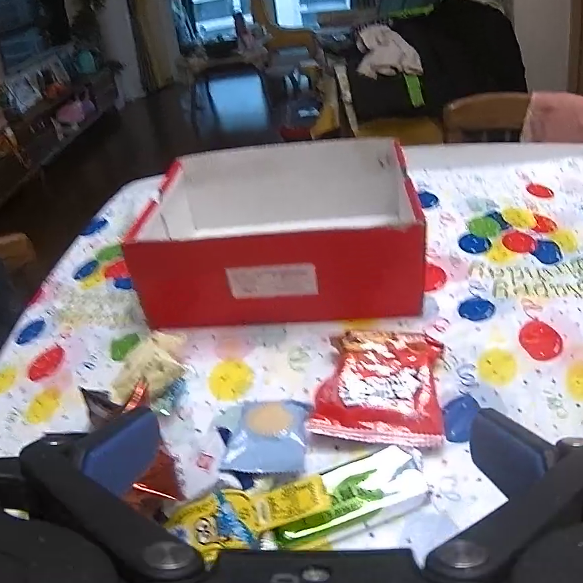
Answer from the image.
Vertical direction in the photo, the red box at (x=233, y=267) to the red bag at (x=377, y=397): down.
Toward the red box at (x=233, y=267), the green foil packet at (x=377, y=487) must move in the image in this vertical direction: up.
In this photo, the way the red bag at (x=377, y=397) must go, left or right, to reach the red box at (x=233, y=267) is left.
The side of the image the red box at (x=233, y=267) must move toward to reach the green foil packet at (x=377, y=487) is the right.
